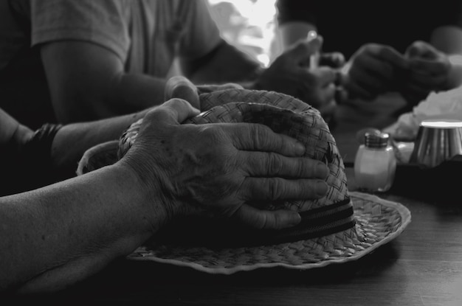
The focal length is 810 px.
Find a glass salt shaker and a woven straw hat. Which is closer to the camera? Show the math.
Glass salt shaker: at (375, 163), depth ≈ 94.5 cm
Woven straw hat: at (269, 248), depth ≈ 71.1 cm
Depths: 71.1 < 94.5
Closer: woven straw hat
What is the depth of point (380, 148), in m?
0.941
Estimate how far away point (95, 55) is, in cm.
127.5
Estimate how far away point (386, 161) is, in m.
0.947
